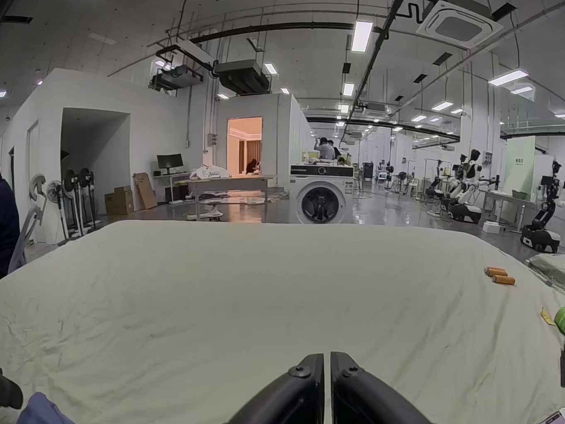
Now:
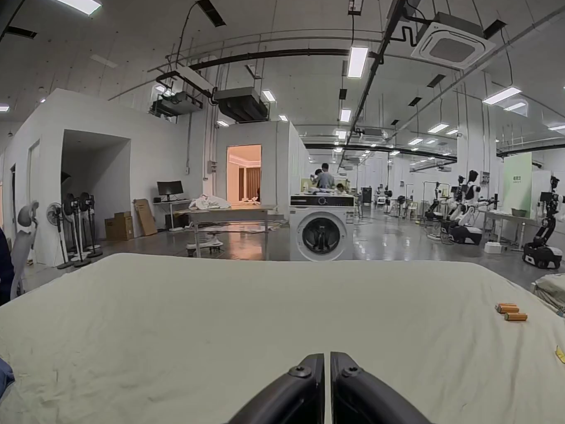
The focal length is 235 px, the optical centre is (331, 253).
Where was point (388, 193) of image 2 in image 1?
[389, 169]
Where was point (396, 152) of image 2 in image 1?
[399, 129]
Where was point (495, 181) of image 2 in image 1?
[497, 162]
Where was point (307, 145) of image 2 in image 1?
[309, 118]
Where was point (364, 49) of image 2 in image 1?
[369, 24]
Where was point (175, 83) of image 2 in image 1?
[175, 56]
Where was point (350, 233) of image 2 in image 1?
[349, 204]
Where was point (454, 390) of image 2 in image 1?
[437, 333]
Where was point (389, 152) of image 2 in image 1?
[392, 127]
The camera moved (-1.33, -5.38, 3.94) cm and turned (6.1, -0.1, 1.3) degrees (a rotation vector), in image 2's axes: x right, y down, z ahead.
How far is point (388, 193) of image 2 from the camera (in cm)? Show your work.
Same point in image 1: (389, 169)
Lens distortion: too large to triangulate
Estimated depth ≈ 736.1 cm
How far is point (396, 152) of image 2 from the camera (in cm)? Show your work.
Same point in image 1: (399, 129)
Lens distortion: too large to triangulate
Estimated depth ≈ 735.7 cm
